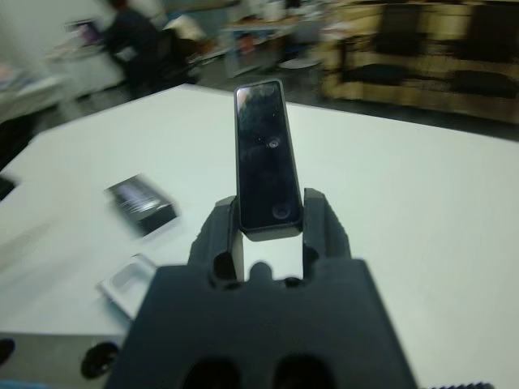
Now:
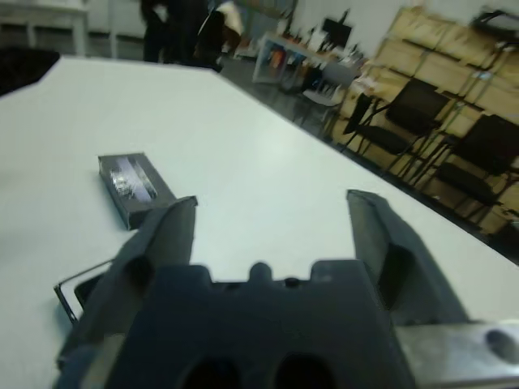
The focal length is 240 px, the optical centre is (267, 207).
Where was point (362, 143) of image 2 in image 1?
[359, 88]
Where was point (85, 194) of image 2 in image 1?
[106, 221]
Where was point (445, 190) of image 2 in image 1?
[467, 100]
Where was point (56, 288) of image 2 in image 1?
[98, 286]
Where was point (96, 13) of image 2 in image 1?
[75, 79]
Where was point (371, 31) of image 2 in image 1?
out of view
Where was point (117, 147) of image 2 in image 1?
[121, 178]
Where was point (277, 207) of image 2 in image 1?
hidden
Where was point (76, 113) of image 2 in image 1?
[82, 165]
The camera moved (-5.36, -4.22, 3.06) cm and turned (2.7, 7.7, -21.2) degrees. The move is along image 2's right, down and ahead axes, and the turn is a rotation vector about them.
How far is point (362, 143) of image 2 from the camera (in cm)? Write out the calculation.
Same point in image 1: (359, 88)
Lens distortion: small
Without the rotation = (359, 88) rotated by (-2.7, -7.7, 21.2) degrees = (355, 140)
Disparity in x = 355 - 362 = -7 px, too small to triangulate
Depth ≈ 263.5 cm
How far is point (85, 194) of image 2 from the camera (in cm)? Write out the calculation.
Same point in image 1: (106, 221)
Lens distortion: small
Without the rotation = (106, 221) rotated by (-2.7, -7.7, 21.2) degrees = (60, 162)
Disparity in y = 162 - 194 = -32 px
Pixels from centre = 162 - 207 = -45 px
Depth = (focal length × move down - pixels from centre × move ahead) / disparity = (240 × (-4.22) - (-45) × 3.06) / (-32) = (-1012.8 - (-137.7)) / (-32) = -875.1 / (-32) = 27.3 cm
